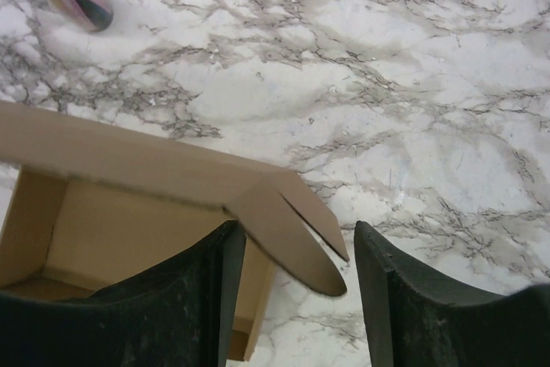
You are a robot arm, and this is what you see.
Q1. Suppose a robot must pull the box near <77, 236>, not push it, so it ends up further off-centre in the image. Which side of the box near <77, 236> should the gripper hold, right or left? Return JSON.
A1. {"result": "left"}

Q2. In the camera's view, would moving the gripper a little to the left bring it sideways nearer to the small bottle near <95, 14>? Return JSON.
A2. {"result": "yes"}

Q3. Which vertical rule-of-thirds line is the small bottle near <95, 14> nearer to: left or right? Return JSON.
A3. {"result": "left"}

